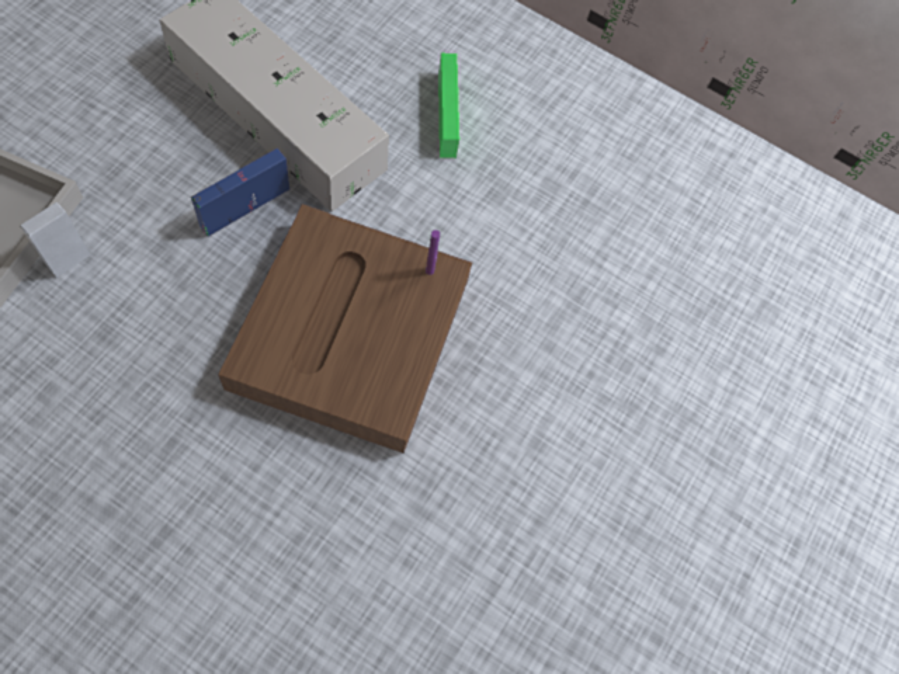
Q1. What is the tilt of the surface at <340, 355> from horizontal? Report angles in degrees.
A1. 0 degrees

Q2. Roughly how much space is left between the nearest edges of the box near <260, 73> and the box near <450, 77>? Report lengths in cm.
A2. 4 cm

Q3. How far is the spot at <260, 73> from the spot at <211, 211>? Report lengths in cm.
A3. 12 cm

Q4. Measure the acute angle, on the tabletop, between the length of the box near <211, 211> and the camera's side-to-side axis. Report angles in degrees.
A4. 39 degrees

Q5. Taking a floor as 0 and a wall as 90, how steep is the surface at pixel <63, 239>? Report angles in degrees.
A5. 90 degrees

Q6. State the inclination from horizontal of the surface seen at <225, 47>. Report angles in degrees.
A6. 0 degrees

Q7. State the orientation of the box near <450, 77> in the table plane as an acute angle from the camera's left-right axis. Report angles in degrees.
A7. 89 degrees

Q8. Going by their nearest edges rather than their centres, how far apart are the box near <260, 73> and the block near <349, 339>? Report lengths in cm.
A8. 2 cm

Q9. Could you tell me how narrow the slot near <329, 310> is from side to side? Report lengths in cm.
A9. 2 cm

